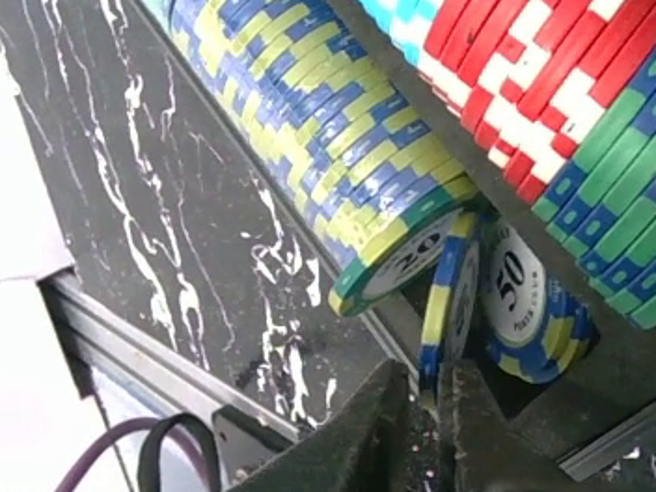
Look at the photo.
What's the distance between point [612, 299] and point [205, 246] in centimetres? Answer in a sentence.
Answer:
Going straight from point [612, 299] to point [205, 246] covers 27.8 cm.
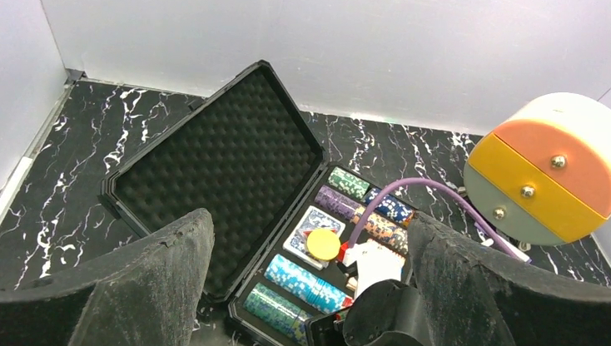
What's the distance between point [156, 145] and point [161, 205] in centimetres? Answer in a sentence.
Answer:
Going straight from point [156, 145] to point [161, 205] covers 7.5 cm.
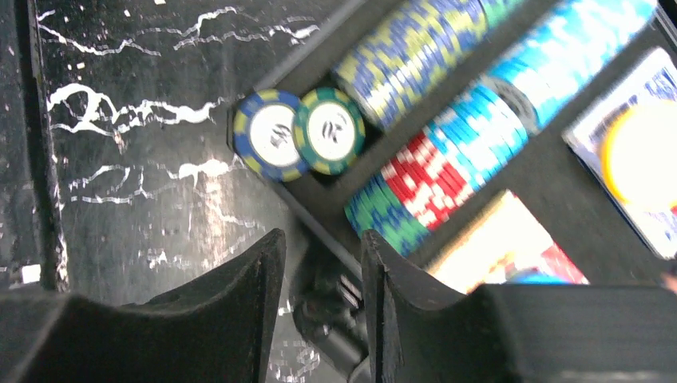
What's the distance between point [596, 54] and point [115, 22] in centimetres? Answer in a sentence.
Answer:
Going straight from point [596, 54] to point [115, 22] covers 25.0 cm.
